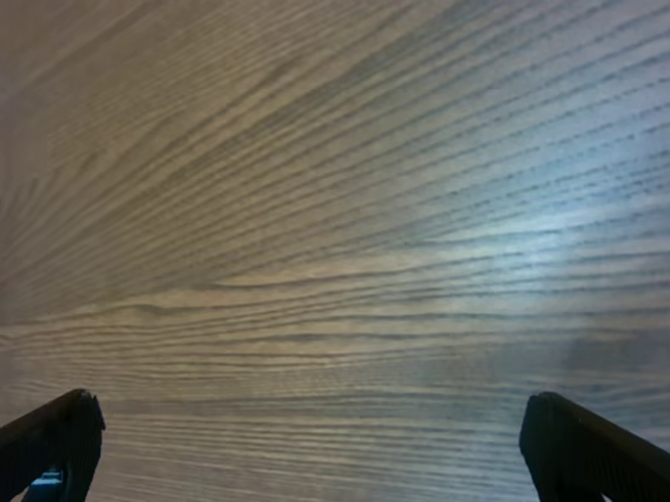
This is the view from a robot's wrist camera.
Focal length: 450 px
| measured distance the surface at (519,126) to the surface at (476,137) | 1.9 centimetres |
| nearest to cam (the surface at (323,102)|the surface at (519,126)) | The surface at (519,126) |
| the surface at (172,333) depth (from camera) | 30.1 centimetres |
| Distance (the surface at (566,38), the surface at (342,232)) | 13.4 centimetres |
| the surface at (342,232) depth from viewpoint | 24.5 centimetres |
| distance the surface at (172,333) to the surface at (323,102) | 18.0 centimetres |
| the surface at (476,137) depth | 21.5 centimetres |
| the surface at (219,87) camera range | 28.8 centimetres |
